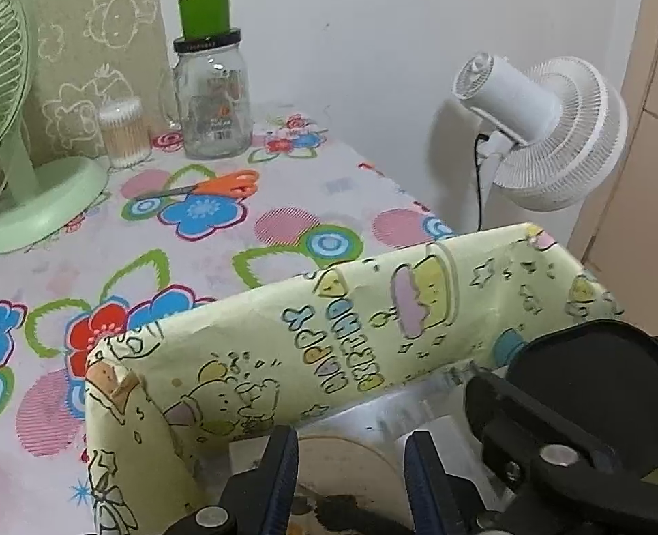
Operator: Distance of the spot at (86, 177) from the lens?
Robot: Close to 41.0 cm.
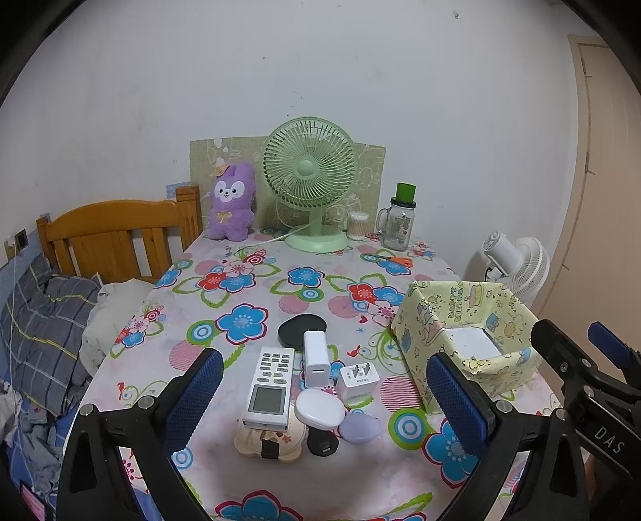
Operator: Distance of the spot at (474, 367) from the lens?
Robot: Close to 19.3 cm.
